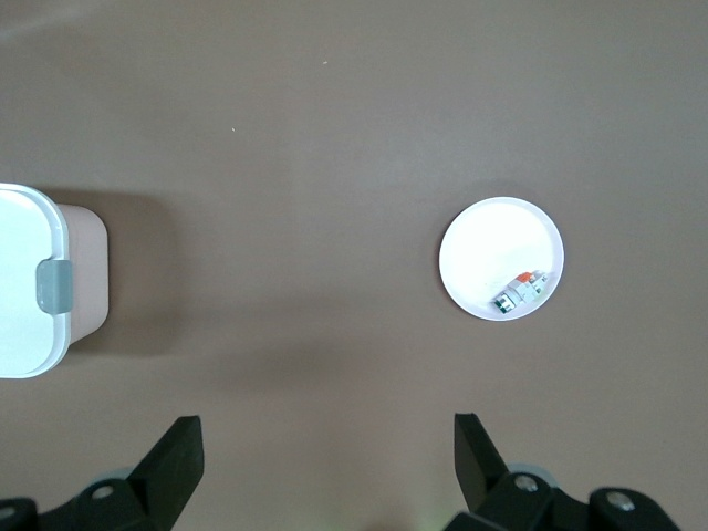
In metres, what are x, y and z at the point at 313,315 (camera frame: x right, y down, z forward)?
(-0.067, 0.075, 0.666)

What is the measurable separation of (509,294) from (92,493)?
60.2cm

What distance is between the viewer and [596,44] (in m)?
0.61

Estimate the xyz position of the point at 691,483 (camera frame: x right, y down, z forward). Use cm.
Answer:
(53.7, 34.8, 68.2)

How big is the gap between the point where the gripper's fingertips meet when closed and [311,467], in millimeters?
595

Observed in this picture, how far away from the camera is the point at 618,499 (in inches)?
3.73

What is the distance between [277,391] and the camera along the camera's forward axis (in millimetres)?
680

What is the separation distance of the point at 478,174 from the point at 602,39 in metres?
0.26

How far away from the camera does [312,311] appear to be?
665 millimetres

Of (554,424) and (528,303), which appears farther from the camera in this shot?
(554,424)

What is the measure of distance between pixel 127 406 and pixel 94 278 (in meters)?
0.22

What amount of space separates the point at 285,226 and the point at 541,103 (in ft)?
1.38

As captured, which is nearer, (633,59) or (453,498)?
(633,59)

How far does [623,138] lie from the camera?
0.63m

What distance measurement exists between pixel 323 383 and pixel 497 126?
472mm

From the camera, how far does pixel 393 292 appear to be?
0.66m

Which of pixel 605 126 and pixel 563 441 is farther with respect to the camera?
pixel 563 441

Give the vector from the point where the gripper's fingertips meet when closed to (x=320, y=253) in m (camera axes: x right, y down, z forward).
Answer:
(-0.045, -0.080, 0.491)

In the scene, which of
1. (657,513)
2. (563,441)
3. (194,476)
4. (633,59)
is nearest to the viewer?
(657,513)

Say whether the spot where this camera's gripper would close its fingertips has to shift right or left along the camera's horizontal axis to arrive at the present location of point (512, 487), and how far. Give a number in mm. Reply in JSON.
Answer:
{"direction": "right", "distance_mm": 49}

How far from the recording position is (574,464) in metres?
0.68

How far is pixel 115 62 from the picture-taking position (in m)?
0.63

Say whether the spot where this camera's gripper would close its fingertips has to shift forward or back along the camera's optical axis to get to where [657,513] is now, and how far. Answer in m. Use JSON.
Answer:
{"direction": "back", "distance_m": 0.071}

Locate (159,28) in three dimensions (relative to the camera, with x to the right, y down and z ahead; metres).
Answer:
(-0.290, -0.352, 0.624)

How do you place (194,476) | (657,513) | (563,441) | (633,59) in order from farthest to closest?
(563,441)
(633,59)
(194,476)
(657,513)

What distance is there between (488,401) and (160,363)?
0.52 m

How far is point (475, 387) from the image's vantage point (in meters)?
0.67
